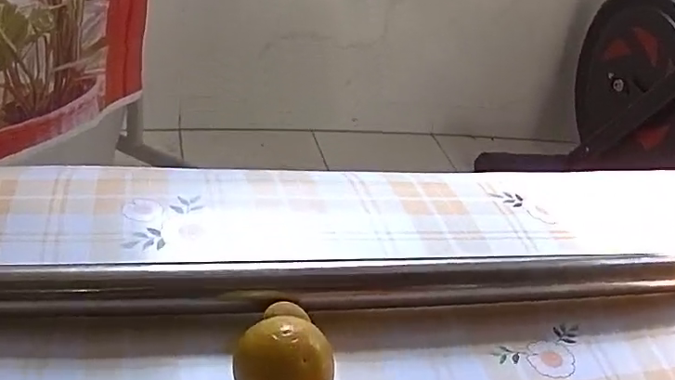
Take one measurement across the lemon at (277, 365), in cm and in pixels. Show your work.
Real span ≈ 4.5 cm
Opposite edges: (232, 365), (333, 365)
Span in the image = 333 − 232 = 101 px
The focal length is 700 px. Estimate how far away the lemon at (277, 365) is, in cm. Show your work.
Depth = focal length × real span ÷ span in the image = 700 × 4.5 ÷ 101 = 31.2 cm
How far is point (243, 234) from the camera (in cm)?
43.3
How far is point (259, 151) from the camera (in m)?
1.479
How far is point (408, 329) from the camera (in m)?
0.374
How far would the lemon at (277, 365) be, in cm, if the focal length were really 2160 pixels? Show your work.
Depth = focal length × real span ÷ span in the image = 2160 × 4.5 ÷ 101 = 96.2 cm
